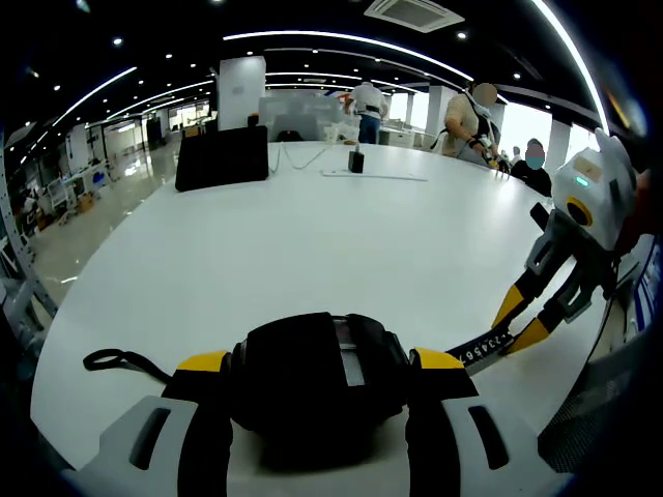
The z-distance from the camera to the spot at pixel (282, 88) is 4958 mm.
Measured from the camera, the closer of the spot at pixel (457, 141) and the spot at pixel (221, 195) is the spot at pixel (221, 195).
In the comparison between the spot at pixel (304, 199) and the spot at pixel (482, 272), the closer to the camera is the spot at pixel (482, 272).
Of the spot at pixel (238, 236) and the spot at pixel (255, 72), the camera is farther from the spot at pixel (255, 72).
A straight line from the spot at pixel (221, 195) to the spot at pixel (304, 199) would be 179 mm long.
